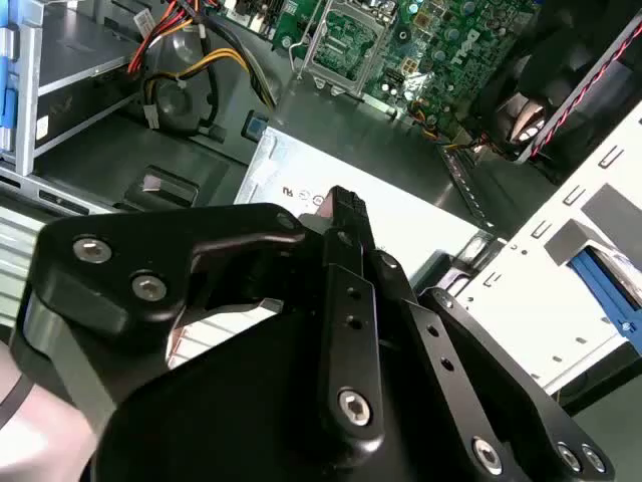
What's the spatial distance between the spot at pixel 613,39 and the spot at pixel 33,42?
(A) 1.109 m
(B) 0.260 m
(C) 0.126 m
(D) 0.537 m
=> (B)
What's the depth of the spot at pixel 98,263 in this frame?
(A) 0.071 m
(B) 0.036 m
=> (A)
Estimate the camera's range to the spot at pixel 33,42.
(A) 0.172 m
(B) 0.117 m
=> (A)
Estimate the camera's range to the spot at pixel 297,460.
(A) 0.017 m
(B) 0.032 m
(C) 0.060 m
=> (C)
I want the one farther from the camera, the spot at pixel 363,412 or the spot at pixel 93,90.
(A) the spot at pixel 93,90
(B) the spot at pixel 363,412
=> (A)
